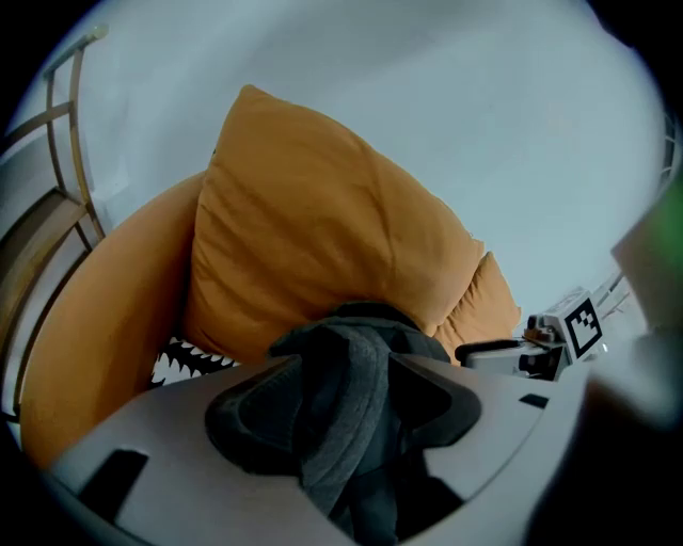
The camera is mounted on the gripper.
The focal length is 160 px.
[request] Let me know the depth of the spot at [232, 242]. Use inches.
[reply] 6.0 inches
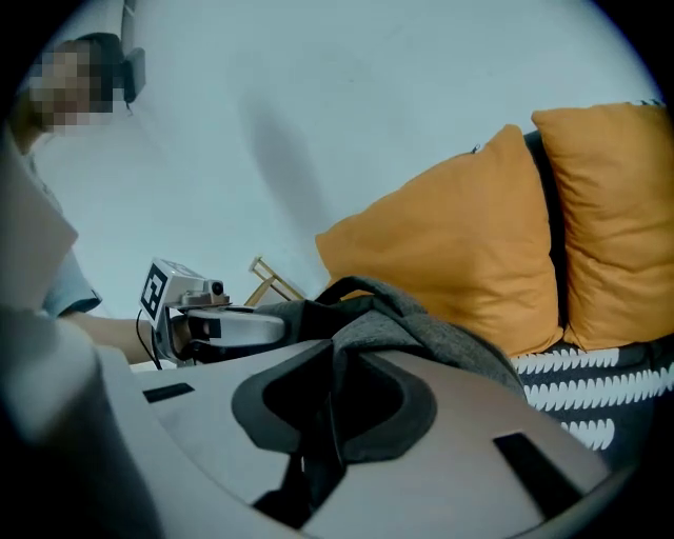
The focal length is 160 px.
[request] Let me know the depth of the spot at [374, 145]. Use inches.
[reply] 13.9 inches
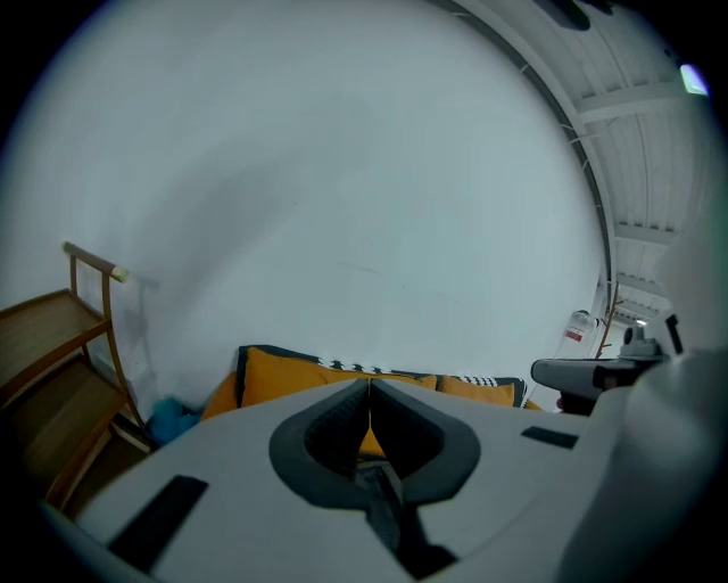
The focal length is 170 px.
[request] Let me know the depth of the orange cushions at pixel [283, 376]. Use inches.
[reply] 12.8 inches
